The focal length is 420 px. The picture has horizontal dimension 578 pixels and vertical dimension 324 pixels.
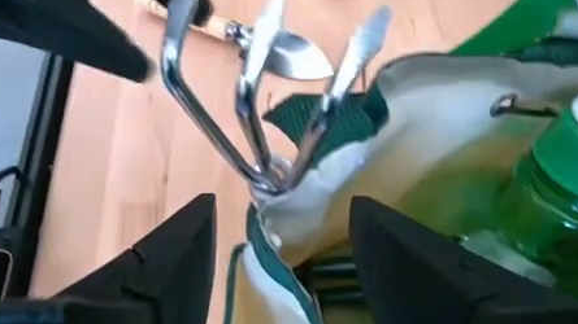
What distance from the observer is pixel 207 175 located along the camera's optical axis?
28.2cm

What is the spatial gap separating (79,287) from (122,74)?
0.087 m

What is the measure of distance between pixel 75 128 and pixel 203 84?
0.106 meters

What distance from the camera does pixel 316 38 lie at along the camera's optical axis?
12.14 inches

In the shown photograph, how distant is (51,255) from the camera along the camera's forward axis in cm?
27.8

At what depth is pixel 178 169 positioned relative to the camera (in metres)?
0.286

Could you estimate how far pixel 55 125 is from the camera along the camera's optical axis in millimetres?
320

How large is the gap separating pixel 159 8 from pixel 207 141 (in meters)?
0.125

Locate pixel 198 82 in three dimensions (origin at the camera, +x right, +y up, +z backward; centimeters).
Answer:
(-6.8, 6.0, -30.9)

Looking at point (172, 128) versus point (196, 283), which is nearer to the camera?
point (196, 283)

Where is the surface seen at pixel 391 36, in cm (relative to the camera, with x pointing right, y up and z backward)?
(7.1, 8.8, -29.9)

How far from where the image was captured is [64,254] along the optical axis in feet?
0.908

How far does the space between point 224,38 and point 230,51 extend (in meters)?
0.011

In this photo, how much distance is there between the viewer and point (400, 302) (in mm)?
83

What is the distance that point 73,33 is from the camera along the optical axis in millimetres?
117

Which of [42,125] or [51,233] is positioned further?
[42,125]

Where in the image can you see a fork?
(246,104)

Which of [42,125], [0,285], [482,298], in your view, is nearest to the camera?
[482,298]
